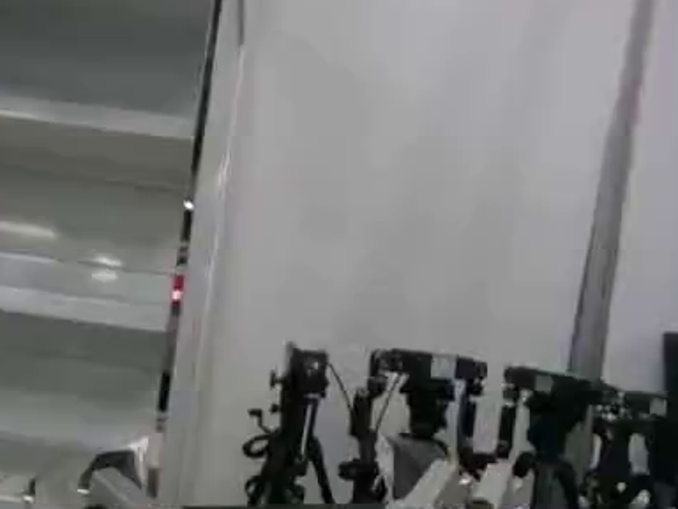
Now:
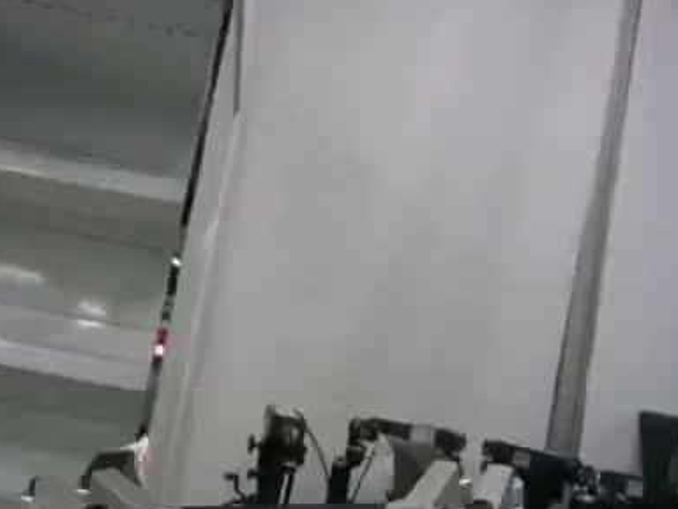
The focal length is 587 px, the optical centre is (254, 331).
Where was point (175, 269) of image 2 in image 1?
[188, 213]
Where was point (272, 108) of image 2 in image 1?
[278, 36]
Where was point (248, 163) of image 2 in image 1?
[256, 96]
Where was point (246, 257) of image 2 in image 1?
[259, 194]
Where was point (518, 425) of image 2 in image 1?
[541, 344]
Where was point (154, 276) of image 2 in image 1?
[167, 219]
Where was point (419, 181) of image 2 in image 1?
[434, 104]
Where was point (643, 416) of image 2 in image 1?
[667, 336]
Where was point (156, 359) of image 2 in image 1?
[174, 303]
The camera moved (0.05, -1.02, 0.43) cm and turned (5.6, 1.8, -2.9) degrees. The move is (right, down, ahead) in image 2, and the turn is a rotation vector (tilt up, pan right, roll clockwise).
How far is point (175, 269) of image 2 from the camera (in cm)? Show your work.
Same point in image 1: (188, 213)
Lens distortion: small
Without the rotation = (188, 213) rotated by (-5.6, -1.8, 2.9) degrees = (175, 268)
Disparity in y = 268 - 269 = -1 px, too small to triangulate
Depth ≈ 91.6 cm
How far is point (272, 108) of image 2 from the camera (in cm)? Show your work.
Same point in image 1: (278, 36)
Lens distortion: small
Without the rotation = (278, 36) rotated by (-5.6, -1.8, 2.9) degrees = (272, 106)
Disparity in y = 106 - 108 = -2 px, too small to triangulate
Depth ≈ 162.7 cm
